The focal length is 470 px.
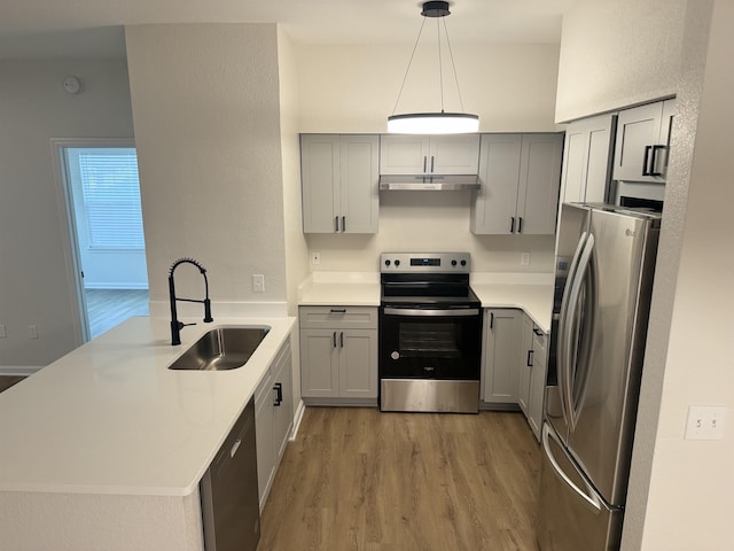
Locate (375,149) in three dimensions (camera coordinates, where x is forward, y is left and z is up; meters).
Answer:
(3.65, -0.07, 0.97)

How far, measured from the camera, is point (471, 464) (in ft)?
10.1

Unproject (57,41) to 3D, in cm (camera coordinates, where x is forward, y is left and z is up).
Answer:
(318, 209, 158)

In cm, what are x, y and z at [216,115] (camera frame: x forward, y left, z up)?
(291, 93, 99)

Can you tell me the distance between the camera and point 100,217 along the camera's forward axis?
734 centimetres

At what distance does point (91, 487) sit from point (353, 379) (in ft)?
7.71

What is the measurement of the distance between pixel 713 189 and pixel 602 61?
1.12 m

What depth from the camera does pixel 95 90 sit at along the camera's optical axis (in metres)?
3.81

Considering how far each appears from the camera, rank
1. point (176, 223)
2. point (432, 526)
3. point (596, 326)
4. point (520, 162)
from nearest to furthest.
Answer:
point (596, 326), point (432, 526), point (176, 223), point (520, 162)

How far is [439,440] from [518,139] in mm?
2308

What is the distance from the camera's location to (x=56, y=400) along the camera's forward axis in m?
1.97

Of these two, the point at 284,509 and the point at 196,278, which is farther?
the point at 196,278

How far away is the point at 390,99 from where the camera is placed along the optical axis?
368 centimetres

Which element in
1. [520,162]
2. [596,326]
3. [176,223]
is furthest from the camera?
[520,162]

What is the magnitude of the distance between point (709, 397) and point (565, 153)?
1.63 metres

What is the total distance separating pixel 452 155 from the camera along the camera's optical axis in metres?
3.65

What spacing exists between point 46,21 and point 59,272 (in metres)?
2.21

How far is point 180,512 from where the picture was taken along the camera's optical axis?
1508 millimetres

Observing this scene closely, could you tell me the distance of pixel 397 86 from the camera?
365 cm

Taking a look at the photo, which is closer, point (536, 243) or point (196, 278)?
point (196, 278)

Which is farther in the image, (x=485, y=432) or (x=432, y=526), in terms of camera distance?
(x=485, y=432)

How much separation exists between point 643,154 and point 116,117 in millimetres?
3802

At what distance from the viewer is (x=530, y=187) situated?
3654 mm
